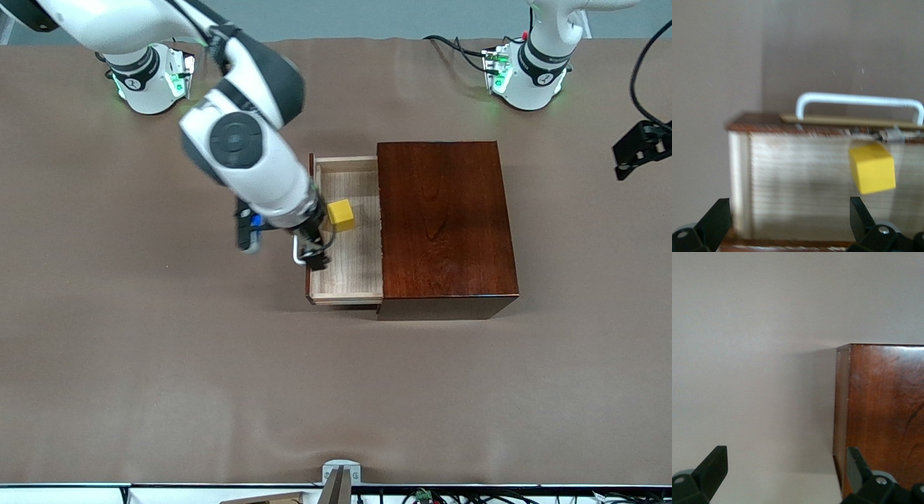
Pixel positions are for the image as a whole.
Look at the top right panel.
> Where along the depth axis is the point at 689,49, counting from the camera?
Around 373 millimetres
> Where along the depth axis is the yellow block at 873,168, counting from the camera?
Around 256 millimetres
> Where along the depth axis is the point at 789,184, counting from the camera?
Around 325 millimetres
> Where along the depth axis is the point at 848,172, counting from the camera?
Around 316 millimetres
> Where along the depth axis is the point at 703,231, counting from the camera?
Around 114 millimetres
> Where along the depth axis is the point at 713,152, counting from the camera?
Around 443 millimetres
